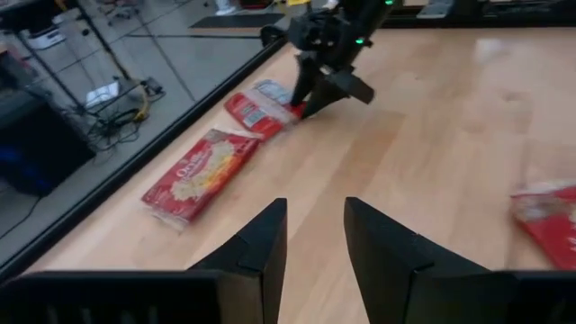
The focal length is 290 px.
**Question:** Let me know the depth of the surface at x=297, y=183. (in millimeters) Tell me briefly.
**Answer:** Approximately 368mm.

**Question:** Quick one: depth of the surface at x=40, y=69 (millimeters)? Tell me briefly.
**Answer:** 2563mm.

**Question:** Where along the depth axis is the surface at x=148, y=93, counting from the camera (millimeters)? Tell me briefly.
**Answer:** Approximately 2882mm.

